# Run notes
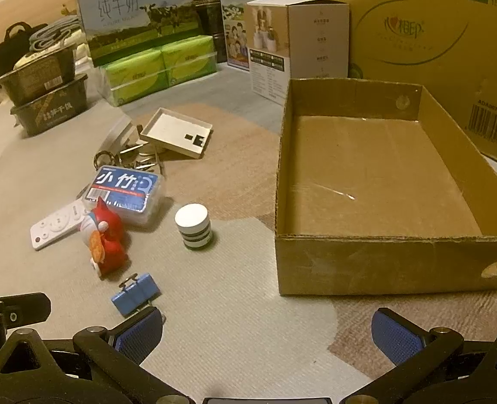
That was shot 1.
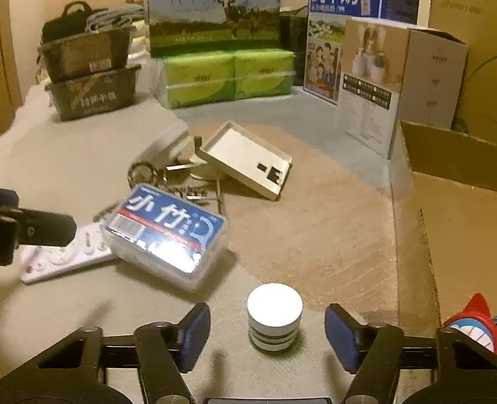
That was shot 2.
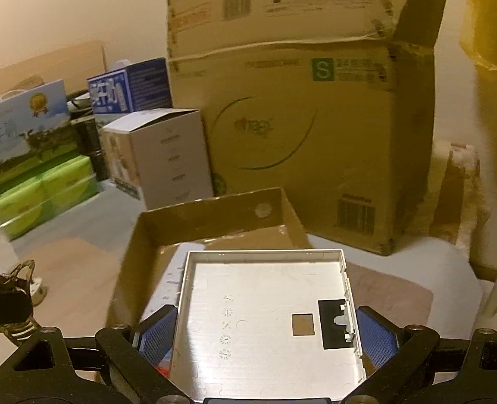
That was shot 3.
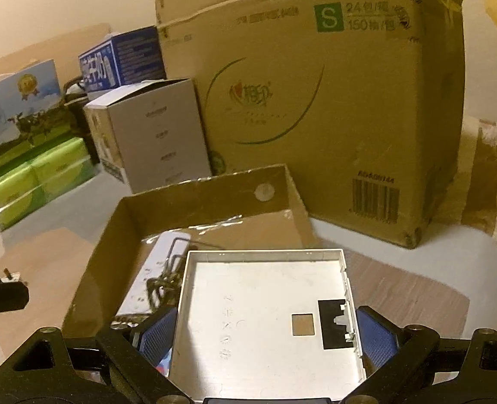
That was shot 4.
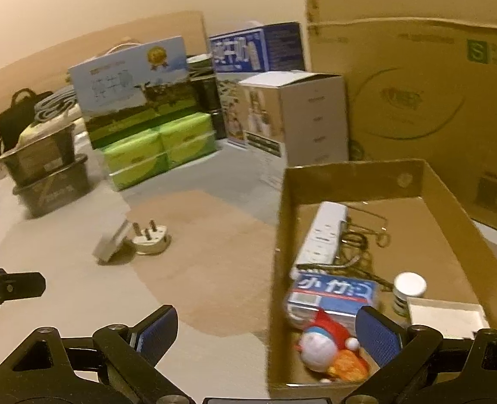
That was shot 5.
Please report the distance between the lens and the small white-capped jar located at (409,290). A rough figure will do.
approx. 0.26 meters
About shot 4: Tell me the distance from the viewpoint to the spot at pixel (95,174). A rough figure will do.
approx. 0.68 meters
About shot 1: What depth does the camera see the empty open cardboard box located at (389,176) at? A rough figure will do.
approx. 0.35 meters
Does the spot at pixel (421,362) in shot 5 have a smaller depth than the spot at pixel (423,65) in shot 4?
yes
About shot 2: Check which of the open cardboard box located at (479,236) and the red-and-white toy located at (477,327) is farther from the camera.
the open cardboard box
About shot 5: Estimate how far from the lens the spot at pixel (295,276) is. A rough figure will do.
approx. 0.33 meters
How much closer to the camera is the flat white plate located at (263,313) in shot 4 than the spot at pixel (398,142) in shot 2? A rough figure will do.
0.18 meters
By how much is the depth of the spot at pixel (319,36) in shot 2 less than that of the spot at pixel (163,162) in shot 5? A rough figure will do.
0.12 meters
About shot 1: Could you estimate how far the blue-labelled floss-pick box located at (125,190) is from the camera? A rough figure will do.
approx. 0.32 meters
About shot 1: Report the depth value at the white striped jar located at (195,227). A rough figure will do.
approx. 0.28 meters
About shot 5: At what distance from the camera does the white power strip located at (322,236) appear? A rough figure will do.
approx. 0.38 meters
